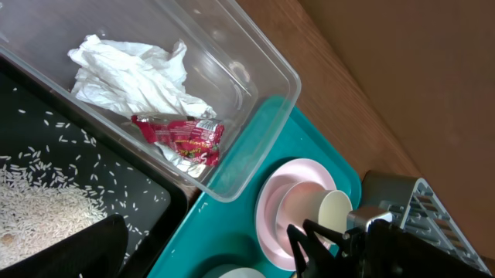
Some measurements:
Relative to the hand, does the teal plastic serving tray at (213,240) fall on the left or right?
left
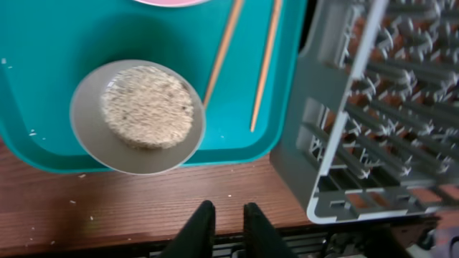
Relative to the hand, does the teal plastic serving tray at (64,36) fall on the left or right?
left
